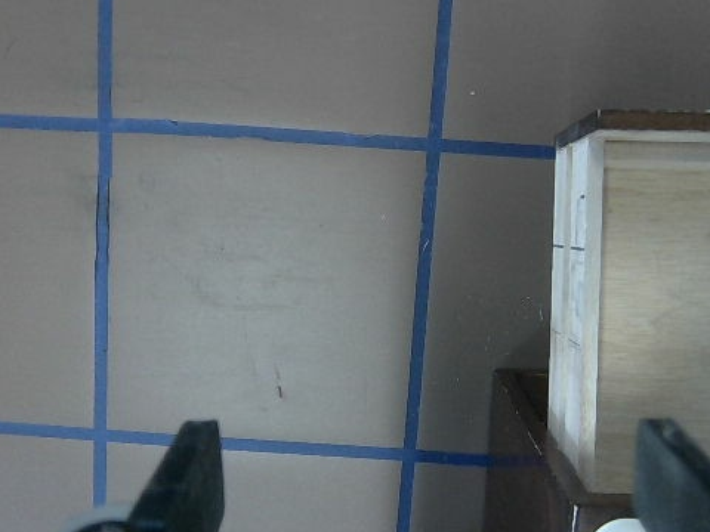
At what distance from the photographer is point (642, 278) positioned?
1.269 ft

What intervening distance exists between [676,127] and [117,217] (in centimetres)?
38.2

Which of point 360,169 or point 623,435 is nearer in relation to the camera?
point 623,435

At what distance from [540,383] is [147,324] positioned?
0.293 meters

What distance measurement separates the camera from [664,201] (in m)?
0.385

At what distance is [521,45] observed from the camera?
485 mm

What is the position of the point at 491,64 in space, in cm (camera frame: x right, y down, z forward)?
(9.7, -14.4, 48.8)

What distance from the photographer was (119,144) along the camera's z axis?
508 millimetres

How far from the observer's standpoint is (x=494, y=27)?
48.4 cm

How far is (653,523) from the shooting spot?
0.131 meters

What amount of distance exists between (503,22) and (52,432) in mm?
457

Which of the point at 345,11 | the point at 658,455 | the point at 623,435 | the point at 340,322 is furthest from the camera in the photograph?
the point at 340,322

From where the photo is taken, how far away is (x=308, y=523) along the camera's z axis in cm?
54.5

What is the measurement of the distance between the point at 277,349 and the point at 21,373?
197 mm

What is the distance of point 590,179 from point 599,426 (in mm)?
147

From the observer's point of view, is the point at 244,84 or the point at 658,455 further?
the point at 244,84

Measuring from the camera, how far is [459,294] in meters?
0.514

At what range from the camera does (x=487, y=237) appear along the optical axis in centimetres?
50.6

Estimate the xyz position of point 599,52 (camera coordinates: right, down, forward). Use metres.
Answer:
(0.174, -0.152, 0.484)

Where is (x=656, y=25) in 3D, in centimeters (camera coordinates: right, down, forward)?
(21.3, -17.0, 47.9)

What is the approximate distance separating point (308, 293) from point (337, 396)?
3.27 inches

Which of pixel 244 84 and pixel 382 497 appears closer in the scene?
pixel 244 84

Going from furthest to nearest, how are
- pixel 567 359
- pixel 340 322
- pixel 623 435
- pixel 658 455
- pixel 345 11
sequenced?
1. pixel 340 322
2. pixel 345 11
3. pixel 623 435
4. pixel 567 359
5. pixel 658 455
